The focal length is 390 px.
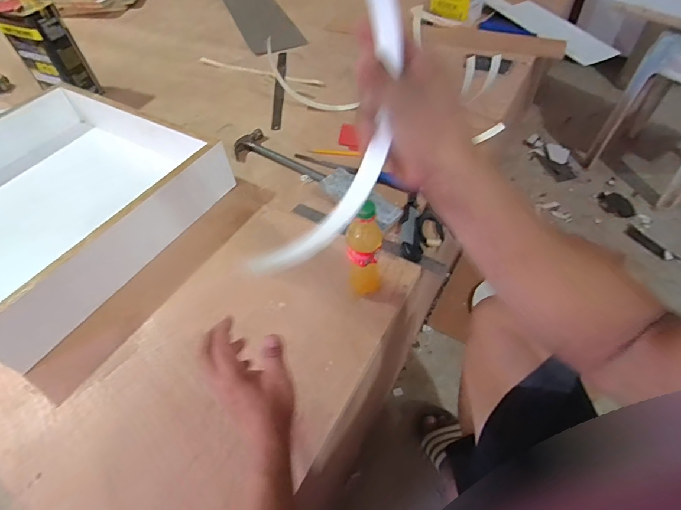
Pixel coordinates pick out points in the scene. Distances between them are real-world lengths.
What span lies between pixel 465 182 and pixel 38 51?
3.823 feet

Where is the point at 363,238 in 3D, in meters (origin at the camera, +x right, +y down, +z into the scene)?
(0.032, -0.024, 0.550)

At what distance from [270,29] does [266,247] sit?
976 millimetres

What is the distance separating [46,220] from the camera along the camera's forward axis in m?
0.86

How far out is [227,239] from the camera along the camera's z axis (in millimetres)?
765

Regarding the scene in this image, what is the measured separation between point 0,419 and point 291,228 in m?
0.52

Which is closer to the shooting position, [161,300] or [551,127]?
[161,300]

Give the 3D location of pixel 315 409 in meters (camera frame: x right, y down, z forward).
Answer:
(-0.036, 0.219, 0.554)

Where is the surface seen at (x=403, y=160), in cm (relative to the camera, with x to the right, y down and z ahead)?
(5.2, -7.9, 32.6)

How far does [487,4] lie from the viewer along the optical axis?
1213mm

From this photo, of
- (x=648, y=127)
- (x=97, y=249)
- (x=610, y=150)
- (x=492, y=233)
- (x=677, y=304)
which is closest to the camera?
(x=492, y=233)

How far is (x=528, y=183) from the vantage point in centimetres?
129.5

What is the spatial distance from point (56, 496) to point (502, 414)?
0.59 metres

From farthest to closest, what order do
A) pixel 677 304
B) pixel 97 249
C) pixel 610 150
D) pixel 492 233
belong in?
1. pixel 610 150
2. pixel 677 304
3. pixel 97 249
4. pixel 492 233

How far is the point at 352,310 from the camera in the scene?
635 mm

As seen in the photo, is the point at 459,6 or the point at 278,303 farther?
the point at 459,6

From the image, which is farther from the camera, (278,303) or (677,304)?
(677,304)

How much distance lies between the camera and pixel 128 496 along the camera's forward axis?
49.9 cm

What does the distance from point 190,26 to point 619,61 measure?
162.4cm

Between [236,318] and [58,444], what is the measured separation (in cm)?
28.8

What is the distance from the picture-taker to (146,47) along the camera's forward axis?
125.8 cm

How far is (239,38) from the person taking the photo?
4.153ft

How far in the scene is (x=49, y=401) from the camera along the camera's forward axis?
58.0 cm
